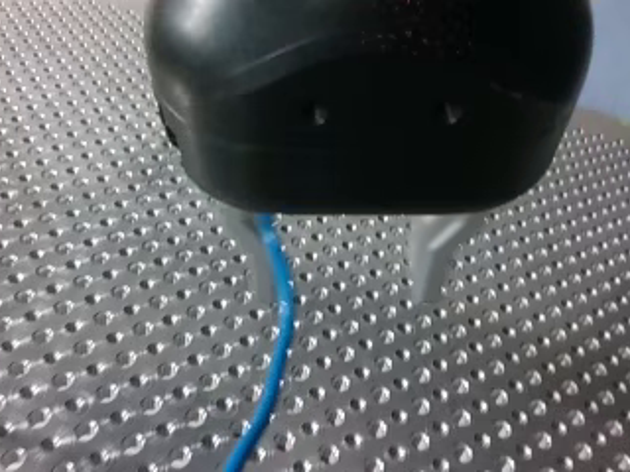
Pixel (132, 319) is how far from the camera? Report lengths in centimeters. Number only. 29.4
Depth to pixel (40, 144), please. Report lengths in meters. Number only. 0.394
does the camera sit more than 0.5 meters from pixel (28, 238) Nope.
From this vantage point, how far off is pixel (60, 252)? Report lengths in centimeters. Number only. 32.5
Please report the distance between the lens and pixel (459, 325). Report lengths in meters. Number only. 0.339
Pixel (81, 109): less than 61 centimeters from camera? Yep.
